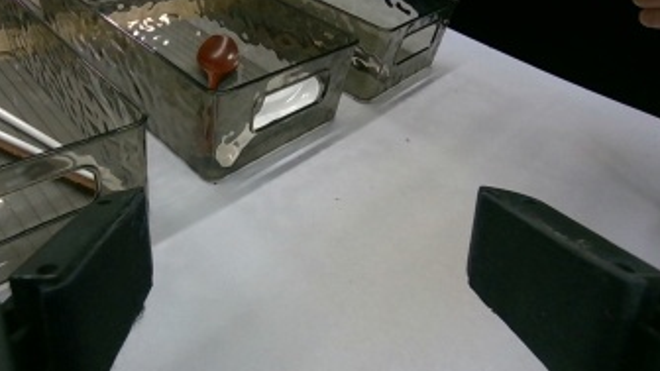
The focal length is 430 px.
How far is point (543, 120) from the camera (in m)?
0.45
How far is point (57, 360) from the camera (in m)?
0.07
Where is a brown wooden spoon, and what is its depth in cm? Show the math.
Position in the image: (217, 57)
Edge pixels: (204, 71), (233, 42)
Apparent size = √((233 - 204)² + (71 - 42)²) = 41 px
Real size ≈ 4.0 cm
Depth = focal length · real size / apparent size = 430 · 4.0 / 41 = 42.0 cm
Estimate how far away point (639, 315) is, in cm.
6.0
